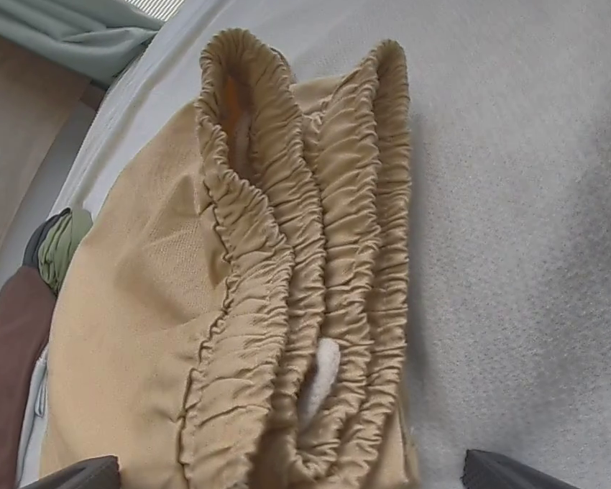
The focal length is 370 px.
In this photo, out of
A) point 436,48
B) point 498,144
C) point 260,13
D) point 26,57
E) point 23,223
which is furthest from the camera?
point 26,57

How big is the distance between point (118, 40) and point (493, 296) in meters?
1.338

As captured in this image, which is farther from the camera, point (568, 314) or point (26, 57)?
point (26, 57)

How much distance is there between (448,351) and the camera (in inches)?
3.18

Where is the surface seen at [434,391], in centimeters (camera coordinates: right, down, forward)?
(3.0, 3.3, 7.9)

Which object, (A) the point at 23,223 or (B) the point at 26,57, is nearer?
(A) the point at 23,223

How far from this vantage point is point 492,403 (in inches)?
2.71

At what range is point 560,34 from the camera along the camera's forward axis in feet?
0.298

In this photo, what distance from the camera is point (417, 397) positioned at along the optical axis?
0.081 m

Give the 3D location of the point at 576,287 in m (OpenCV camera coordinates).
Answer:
(0.056, 0.008, 0.067)

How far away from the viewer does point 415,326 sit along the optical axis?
9.0 centimetres

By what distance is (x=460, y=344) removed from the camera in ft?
0.261

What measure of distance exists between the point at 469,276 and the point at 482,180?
26mm

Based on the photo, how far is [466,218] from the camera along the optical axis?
9.2cm

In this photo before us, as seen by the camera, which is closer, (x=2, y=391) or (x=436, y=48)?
(x=436, y=48)

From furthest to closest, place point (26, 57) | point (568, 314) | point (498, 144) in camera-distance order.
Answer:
1. point (26, 57)
2. point (498, 144)
3. point (568, 314)

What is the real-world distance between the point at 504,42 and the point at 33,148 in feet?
4.184

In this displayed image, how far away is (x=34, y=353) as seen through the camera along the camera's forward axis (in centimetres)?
36.5

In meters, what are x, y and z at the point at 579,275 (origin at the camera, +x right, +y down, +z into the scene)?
(0.057, 0.006, 0.067)

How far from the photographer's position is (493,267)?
3.21 inches

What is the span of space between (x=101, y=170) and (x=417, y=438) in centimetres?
60.7

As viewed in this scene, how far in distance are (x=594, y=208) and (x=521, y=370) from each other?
0.039 m
